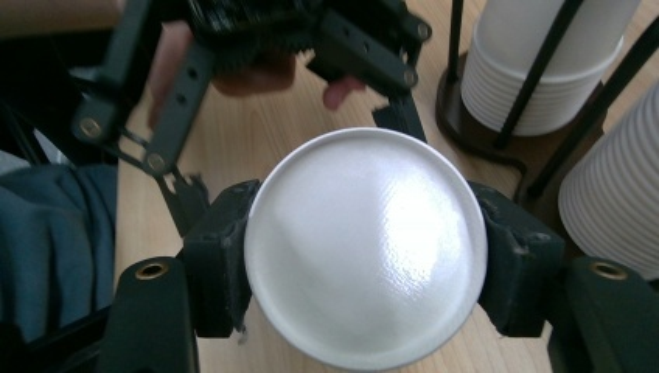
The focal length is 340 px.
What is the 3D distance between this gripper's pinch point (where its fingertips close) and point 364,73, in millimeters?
68

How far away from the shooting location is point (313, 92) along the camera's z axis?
0.935ft

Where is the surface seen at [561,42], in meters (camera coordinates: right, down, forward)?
(0.110, -0.068, 0.158)

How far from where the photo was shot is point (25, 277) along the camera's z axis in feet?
0.640

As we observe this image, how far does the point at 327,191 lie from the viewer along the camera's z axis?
0.084m

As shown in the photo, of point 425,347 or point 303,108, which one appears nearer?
point 425,347

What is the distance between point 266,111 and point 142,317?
0.808 ft

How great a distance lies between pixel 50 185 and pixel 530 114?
368 millimetres

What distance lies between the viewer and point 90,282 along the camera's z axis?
8.85 inches

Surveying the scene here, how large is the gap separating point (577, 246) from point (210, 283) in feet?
0.646

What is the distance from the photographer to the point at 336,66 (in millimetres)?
149

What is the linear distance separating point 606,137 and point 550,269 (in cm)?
12.6

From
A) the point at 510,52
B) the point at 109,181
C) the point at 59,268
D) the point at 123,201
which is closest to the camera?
the point at 510,52

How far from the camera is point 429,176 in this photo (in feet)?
0.275

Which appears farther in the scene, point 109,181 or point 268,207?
point 109,181

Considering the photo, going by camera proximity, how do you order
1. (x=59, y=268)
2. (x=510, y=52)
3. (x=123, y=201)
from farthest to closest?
(x=123, y=201)
(x=59, y=268)
(x=510, y=52)

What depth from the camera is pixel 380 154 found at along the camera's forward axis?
0.084 meters

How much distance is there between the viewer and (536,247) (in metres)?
0.069

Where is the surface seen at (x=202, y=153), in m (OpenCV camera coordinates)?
(-0.103, -0.028, 0.278)

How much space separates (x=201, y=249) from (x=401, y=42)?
0.134 m

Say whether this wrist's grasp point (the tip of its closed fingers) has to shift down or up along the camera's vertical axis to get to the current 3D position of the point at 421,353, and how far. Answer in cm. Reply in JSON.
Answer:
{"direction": "down", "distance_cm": 2.9}

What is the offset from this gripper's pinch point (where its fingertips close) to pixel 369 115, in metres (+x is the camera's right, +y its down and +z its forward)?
(0.023, -0.064, 0.151)

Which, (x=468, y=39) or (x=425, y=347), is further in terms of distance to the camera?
(x=468, y=39)

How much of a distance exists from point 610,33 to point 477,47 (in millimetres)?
60

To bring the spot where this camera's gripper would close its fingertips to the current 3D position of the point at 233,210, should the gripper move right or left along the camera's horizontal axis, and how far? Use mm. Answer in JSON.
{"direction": "left", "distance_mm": 32}

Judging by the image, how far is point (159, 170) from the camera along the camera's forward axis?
12.3 centimetres

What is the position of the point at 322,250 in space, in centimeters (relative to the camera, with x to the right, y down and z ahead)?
(-0.1, 1.5, 8.2)
